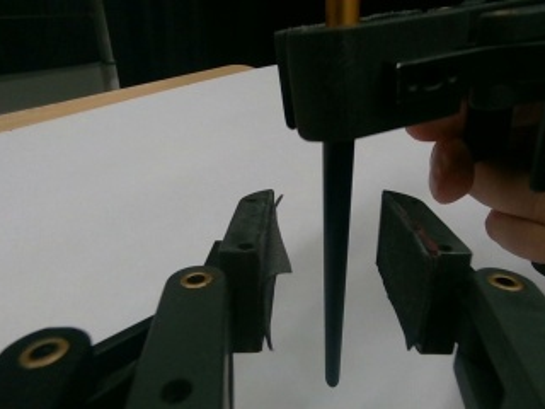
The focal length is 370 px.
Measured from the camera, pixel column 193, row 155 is 13 inches away.
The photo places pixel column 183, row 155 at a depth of 13 inches.
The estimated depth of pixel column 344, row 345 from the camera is 7 inches.
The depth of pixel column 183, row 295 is 3 inches.
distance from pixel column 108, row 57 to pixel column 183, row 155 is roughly 59 inches
